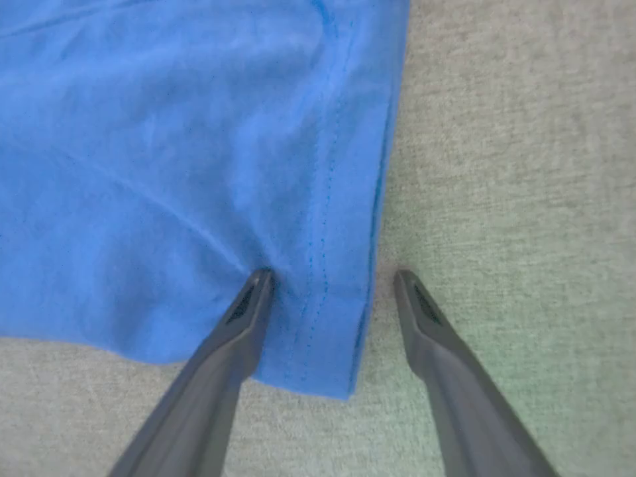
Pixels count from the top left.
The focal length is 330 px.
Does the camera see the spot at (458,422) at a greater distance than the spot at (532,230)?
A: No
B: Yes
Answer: A
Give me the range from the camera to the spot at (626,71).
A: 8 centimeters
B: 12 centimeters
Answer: A
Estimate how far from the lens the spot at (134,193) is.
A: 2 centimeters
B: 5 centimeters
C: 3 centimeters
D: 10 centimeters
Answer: D
